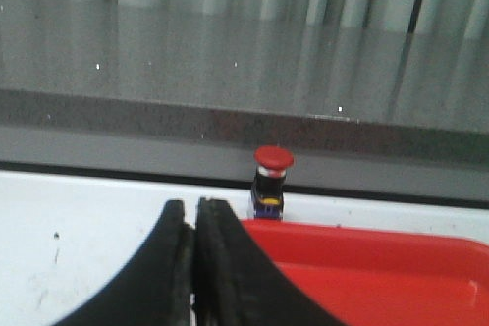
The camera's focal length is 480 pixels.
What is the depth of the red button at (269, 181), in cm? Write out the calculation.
Physical span ≈ 3.0 cm
Edge pixels: (253, 180), (283, 183)
Span in the image = sqrt((283 - 253)^2 + (183 - 180)^2) = 30 px
Depth = focal length * physical span / span in the image = 480 * 3.0 / 30 = 48.0 cm
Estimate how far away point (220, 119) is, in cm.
53.5
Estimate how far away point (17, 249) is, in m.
0.423
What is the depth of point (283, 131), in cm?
54.0
